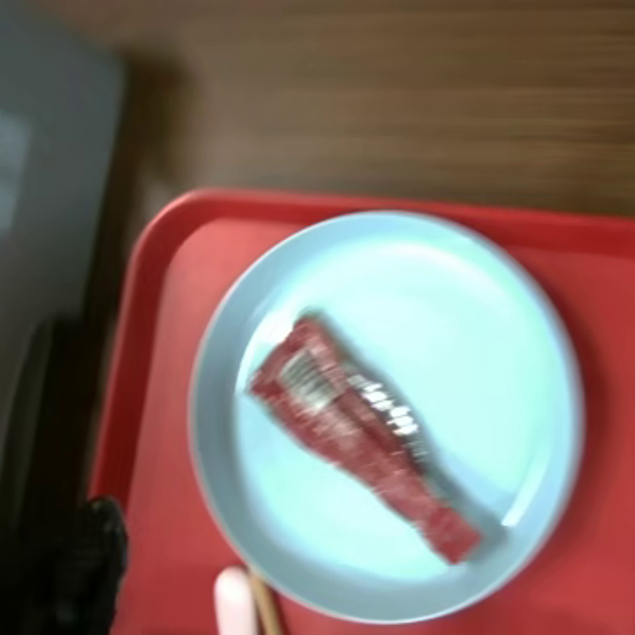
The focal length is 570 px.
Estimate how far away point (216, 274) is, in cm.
31.2
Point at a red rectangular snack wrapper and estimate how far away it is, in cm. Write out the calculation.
Pixel: (298, 381)
Endpoints: (276, 348), (470, 553)
Span in the image = √((470 − 276)² + (553 − 348)²) = 282 px
Physical span ≈ 13.1 cm
Distance from the camera = focal length × physical span / span in the image = 570 × 13.1 / 282 = 26.5 cm
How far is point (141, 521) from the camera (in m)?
0.311
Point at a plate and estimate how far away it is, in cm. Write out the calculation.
Pixel: (436, 309)
Endpoints: (191, 417), (582, 417)
Span in the image = 582 − 191 = 391 px
Physical span ≈ 18.4 cm
Distance from the camera = focal length × physical span / span in the image = 570 × 18.4 / 391 = 26.8 cm
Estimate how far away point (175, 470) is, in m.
0.308
